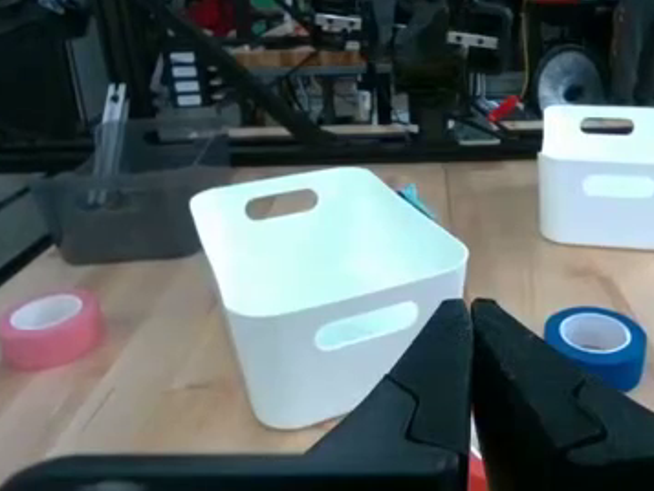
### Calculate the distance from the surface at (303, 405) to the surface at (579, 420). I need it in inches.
Somewhere around 11.0 inches.

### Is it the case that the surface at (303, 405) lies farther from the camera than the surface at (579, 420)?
yes

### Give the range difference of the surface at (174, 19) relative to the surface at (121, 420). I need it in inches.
That's about 13.8 inches.

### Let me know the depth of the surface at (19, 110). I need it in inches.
Around 36.2 inches.

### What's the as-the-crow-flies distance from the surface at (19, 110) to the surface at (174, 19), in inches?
My estimate is 13.4 inches.

